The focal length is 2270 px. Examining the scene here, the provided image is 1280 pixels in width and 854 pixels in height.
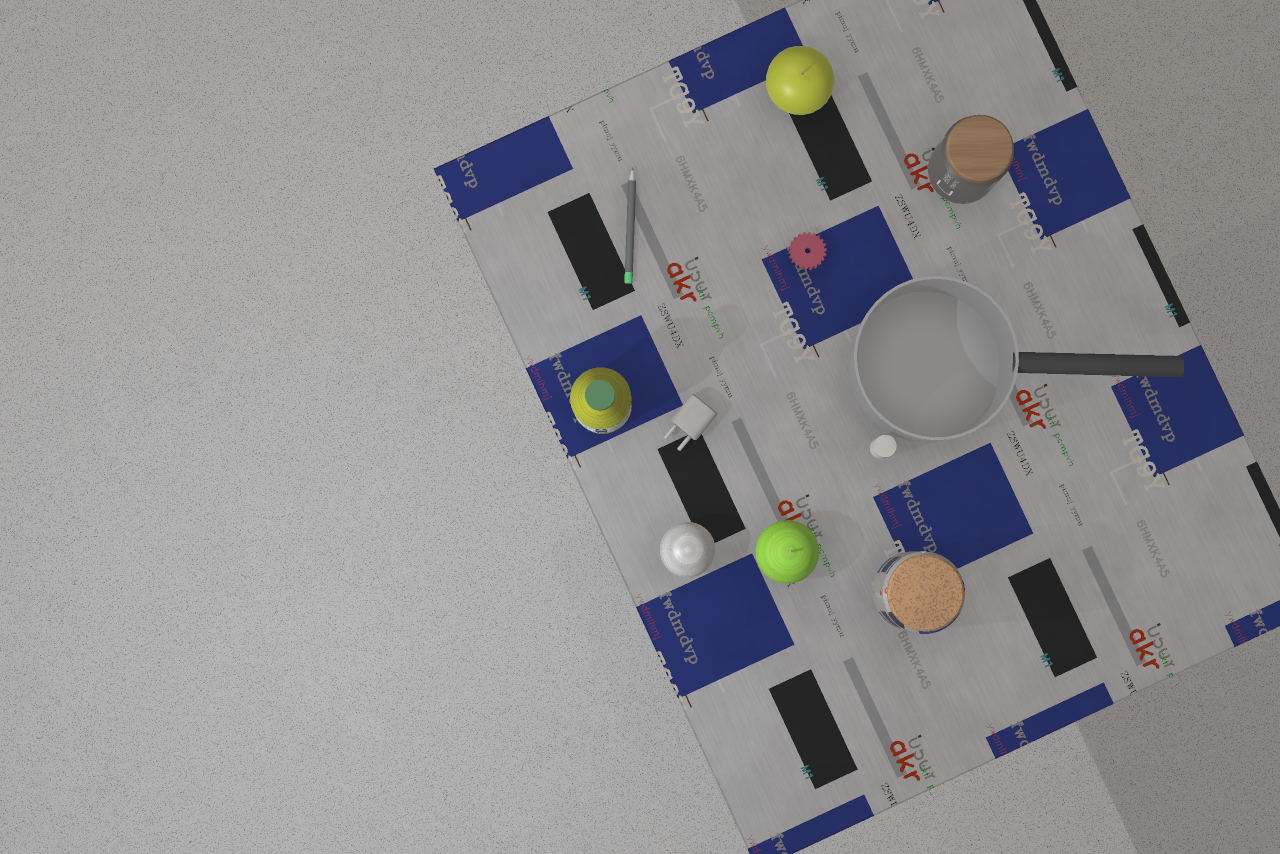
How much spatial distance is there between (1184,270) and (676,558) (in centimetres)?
109.4

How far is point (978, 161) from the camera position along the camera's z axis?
230.9 centimetres

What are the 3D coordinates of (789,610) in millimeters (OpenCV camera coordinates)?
(159, 196, 2424)

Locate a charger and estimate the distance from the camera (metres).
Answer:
(692, 419), 2.412 metres

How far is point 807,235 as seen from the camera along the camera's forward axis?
243.4cm

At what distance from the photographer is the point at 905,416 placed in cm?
243.1

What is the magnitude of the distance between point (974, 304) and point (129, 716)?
1.359 metres

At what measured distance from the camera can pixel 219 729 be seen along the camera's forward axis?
10.158 feet

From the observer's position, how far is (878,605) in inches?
93.82

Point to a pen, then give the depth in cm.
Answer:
(630, 228), 243.8 cm

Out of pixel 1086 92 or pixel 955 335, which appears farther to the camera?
pixel 1086 92

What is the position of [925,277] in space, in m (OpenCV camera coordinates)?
(0.295, -0.154, 2.348)

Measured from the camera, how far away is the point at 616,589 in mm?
3105

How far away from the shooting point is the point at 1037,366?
234.0 centimetres

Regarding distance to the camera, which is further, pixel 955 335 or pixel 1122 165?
pixel 1122 165

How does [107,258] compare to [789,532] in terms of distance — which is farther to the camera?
[107,258]

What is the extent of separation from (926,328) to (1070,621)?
34.8cm

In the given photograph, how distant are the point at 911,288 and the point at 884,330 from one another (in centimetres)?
6.2

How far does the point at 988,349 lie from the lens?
2.435 m
